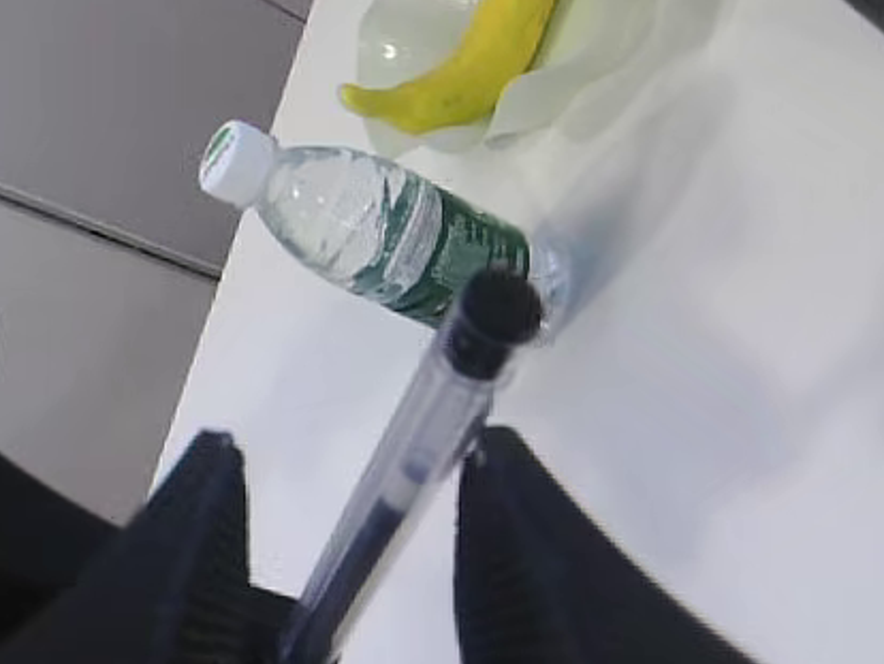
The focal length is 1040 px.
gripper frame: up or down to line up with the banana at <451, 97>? down
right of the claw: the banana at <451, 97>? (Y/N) Y
